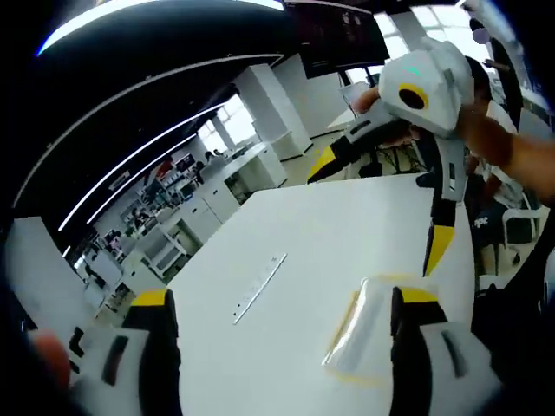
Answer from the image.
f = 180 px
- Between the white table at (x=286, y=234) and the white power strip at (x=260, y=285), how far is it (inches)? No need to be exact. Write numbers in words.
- nine inches
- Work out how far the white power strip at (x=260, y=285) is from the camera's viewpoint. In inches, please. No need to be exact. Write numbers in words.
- twenty-one inches
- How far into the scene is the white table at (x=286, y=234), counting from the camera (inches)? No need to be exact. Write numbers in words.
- twenty-eight inches
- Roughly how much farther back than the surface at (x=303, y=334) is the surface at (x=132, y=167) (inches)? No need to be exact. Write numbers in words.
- one hundred sixty inches
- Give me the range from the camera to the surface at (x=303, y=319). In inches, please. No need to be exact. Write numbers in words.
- fifteen inches
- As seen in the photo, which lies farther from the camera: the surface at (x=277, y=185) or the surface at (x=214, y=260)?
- the surface at (x=277, y=185)
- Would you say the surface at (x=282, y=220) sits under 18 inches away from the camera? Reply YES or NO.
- NO
